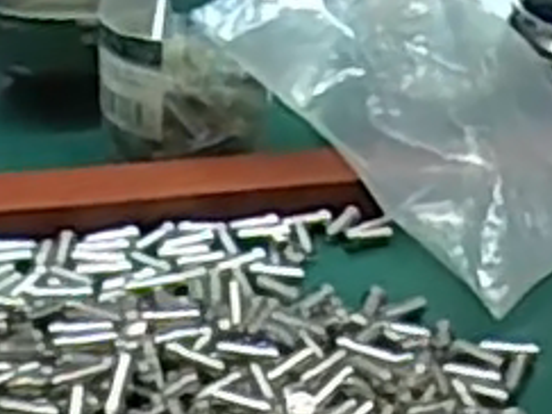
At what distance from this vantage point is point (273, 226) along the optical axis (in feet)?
2.23

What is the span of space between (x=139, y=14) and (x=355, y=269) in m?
0.21

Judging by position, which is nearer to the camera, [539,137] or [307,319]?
[307,319]

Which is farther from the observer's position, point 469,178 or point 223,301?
point 469,178

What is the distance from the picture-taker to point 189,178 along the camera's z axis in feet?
2.37

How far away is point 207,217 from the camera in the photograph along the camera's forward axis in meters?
0.69

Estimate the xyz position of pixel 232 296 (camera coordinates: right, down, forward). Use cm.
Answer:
(-2.0, 4.2, 61.8)

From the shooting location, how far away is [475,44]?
69.7 cm

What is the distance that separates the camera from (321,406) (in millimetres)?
550

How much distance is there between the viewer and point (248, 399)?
1.807 feet

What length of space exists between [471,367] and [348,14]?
213mm

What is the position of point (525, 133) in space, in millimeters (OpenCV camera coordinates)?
(134, -40, 697)

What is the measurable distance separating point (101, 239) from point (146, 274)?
4.0 cm

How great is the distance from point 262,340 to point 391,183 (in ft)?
0.47

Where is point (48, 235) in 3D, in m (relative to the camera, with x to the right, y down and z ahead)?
(-0.113, 0.014, 0.666)

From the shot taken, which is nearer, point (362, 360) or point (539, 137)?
point (362, 360)

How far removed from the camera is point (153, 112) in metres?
0.72

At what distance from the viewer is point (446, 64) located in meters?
0.69

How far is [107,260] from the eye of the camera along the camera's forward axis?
0.65 meters

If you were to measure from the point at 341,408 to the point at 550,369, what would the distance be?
10.85 inches

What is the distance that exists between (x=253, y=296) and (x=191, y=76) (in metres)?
0.15
